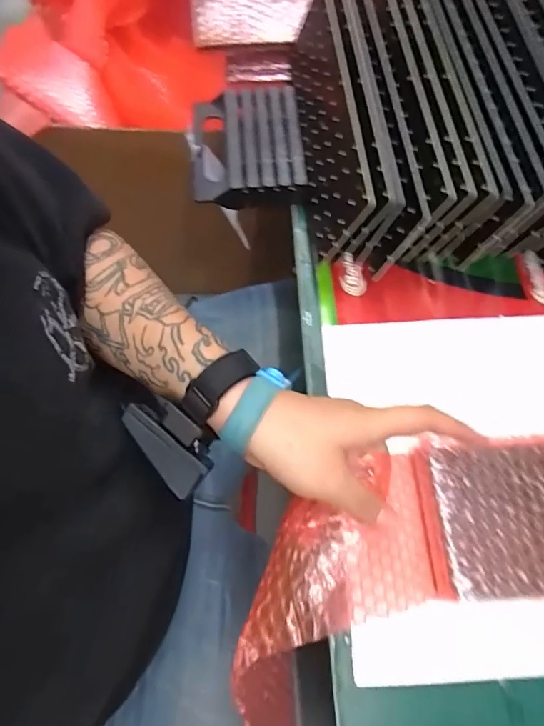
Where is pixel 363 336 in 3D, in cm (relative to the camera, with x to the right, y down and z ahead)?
(8.3, -2.8, 41.7)

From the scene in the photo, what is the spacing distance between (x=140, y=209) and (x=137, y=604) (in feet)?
1.837

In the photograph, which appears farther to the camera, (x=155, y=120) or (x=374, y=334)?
(x=155, y=120)

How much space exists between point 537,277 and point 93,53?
0.811m

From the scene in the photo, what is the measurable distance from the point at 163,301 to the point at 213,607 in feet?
1.006

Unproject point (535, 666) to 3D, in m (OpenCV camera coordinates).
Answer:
(0.174, 0.195, 0.333)

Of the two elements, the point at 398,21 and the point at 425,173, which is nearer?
the point at 425,173

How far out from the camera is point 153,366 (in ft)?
1.098

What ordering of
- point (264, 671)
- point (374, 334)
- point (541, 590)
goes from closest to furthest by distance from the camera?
point (541, 590)
point (264, 671)
point (374, 334)

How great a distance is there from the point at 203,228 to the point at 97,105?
0.301 m

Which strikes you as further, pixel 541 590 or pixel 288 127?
pixel 288 127

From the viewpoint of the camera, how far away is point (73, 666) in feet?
0.810

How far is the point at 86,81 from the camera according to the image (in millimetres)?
707

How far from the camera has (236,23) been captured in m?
0.459

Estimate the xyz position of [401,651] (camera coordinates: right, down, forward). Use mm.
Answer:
(86, 187, 333)

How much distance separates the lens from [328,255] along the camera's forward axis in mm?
382

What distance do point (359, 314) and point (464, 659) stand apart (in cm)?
25.7

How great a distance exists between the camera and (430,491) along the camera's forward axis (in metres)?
0.344

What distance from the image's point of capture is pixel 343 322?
412mm

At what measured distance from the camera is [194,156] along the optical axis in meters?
0.447

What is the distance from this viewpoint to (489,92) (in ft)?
1.194

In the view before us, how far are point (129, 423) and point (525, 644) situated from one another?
0.306m

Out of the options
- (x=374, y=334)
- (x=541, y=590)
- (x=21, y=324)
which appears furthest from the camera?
(x=374, y=334)
